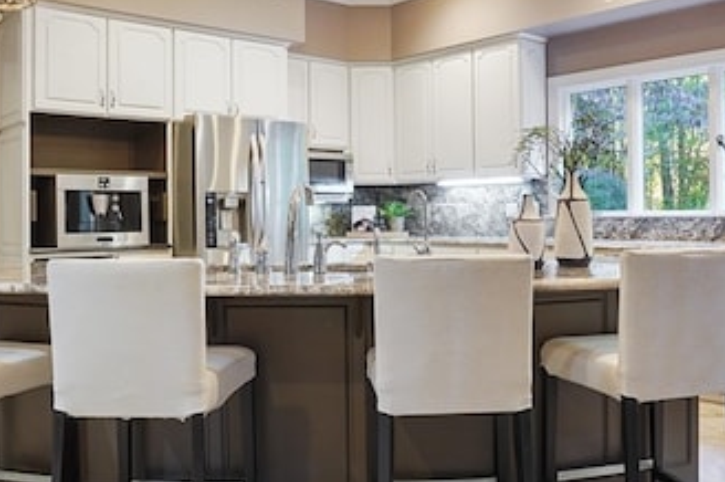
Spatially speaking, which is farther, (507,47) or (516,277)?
(507,47)

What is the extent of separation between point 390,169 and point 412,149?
0.98ft

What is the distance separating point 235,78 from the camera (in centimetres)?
578

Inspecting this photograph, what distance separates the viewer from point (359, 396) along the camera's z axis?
8.77 ft

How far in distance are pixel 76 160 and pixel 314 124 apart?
1.96 meters

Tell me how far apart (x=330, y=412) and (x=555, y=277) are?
0.91 metres

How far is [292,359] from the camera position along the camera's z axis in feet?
8.86

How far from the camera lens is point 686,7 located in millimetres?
4895

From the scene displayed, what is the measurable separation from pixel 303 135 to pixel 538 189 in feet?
6.19

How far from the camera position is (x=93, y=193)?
516cm

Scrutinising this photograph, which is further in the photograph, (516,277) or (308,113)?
(308,113)

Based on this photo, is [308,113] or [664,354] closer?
[664,354]

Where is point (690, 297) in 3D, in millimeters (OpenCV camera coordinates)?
(954, 163, 2165)

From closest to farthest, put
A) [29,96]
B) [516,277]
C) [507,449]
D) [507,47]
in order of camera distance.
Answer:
1. [516,277]
2. [507,449]
3. [29,96]
4. [507,47]

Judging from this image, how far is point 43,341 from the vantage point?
2.89m

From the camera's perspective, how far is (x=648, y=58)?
5.20m

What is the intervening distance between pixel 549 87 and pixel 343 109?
1841 mm

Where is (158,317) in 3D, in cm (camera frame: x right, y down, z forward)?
(-56, 21, 214)

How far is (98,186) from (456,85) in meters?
2.84

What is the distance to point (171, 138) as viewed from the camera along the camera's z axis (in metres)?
5.47

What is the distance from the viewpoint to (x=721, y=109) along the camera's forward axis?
4904 millimetres

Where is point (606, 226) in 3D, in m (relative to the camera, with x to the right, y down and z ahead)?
(1.82, -0.11, 5.57)

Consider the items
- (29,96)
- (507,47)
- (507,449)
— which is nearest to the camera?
(507,449)
